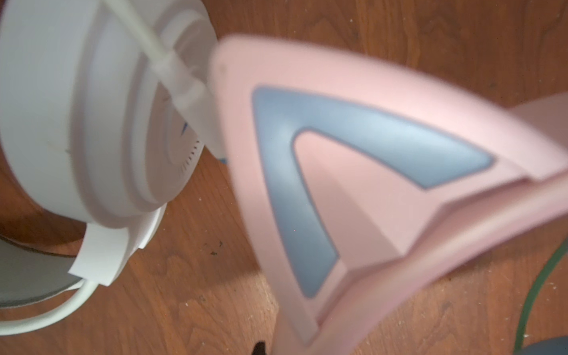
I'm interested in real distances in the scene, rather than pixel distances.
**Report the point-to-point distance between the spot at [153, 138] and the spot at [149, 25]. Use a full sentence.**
The estimated distance from the spot at [149, 25] to the spot at [153, 138] is 33 millimeters.

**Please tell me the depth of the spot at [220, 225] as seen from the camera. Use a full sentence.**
From the lens, the spot at [220, 225] is about 180 millimeters away.

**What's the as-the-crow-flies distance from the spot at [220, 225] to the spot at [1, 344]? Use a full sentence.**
A straight line from the spot at [220, 225] to the spot at [1, 344] would be 182 millimeters long.

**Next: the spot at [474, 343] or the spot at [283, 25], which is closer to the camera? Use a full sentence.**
In this photo, of the spot at [474, 343] and the spot at [283, 25], the one closer to the camera is the spot at [283, 25].

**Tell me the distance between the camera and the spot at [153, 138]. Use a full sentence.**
The picture puts the spot at [153, 138] at a depth of 94 millimeters.

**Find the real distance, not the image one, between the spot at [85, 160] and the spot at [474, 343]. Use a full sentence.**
Taking depth into account, the spot at [85, 160] and the spot at [474, 343] are 281 millimeters apart.

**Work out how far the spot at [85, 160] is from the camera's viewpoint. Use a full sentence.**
The picture puts the spot at [85, 160] at a depth of 81 millimeters.

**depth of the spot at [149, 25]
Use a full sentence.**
Measured from the camera, the spot at [149, 25] is 75 millimeters away.

